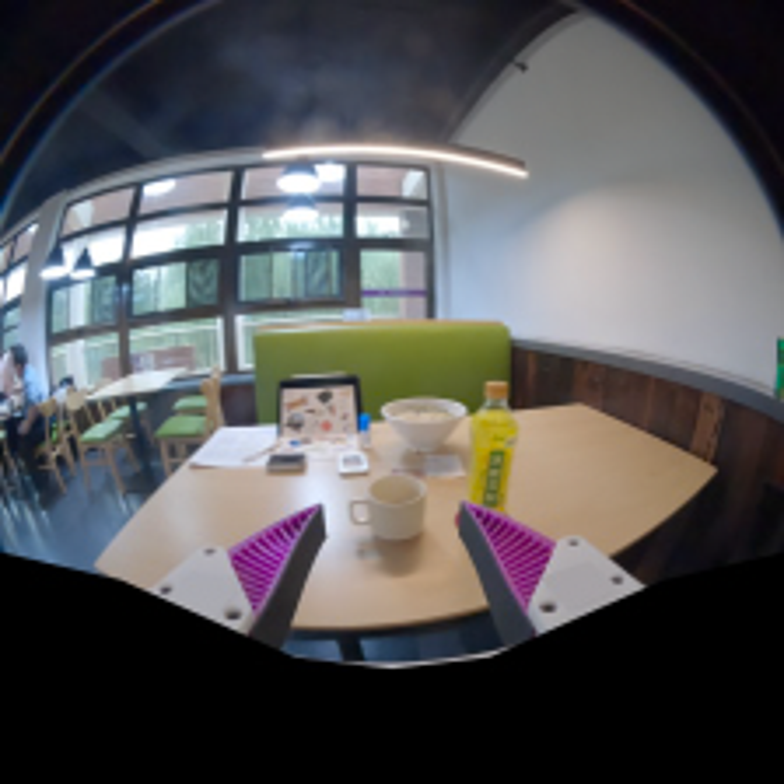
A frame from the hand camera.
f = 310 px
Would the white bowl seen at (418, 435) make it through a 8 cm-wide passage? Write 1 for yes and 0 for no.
0
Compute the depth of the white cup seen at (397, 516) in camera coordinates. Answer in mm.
392 mm
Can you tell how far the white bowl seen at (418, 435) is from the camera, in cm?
68.0 cm
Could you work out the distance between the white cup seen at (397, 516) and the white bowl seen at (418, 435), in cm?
30.0 cm
